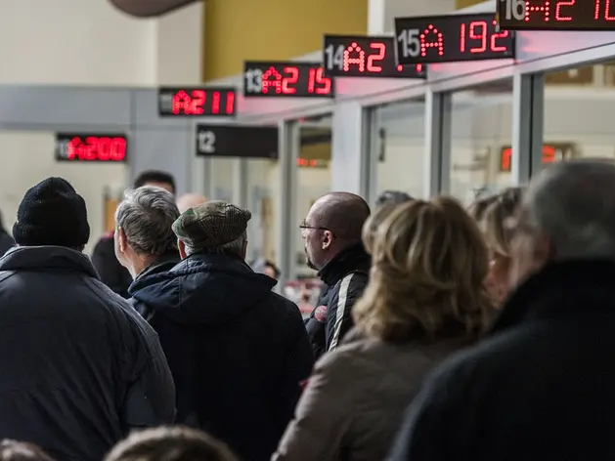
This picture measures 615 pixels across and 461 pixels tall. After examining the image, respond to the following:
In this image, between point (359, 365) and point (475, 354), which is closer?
point (475, 354)

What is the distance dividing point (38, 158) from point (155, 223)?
21.8 meters

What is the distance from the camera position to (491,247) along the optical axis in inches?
177

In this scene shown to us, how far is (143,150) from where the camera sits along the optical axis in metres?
23.5

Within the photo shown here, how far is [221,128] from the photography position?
741 inches

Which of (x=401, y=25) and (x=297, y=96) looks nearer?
(x=401, y=25)

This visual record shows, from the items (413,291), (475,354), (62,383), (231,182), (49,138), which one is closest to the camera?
(475,354)

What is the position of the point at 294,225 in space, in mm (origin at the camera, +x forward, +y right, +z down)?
(20586, -113, -48)

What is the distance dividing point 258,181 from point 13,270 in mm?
17506

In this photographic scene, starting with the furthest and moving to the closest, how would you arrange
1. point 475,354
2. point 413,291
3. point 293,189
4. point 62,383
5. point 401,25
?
point 293,189
point 401,25
point 62,383
point 413,291
point 475,354

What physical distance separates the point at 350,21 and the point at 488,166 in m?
3.07

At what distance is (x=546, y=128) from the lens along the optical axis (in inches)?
806

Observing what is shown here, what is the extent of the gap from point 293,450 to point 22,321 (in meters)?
1.63

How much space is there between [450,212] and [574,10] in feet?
18.3

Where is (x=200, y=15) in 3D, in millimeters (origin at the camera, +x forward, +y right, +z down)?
(26416, -1217, -2461)

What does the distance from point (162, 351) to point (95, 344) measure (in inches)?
15.3

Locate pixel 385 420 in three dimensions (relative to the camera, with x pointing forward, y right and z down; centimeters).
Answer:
(435, 15, 36)

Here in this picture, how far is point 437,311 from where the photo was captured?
14.0 ft

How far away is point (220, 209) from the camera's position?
6.84m

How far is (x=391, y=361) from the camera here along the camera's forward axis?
434 cm

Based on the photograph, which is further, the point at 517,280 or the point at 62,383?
the point at 62,383

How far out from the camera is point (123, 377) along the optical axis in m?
5.93

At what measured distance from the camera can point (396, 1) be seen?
1592cm
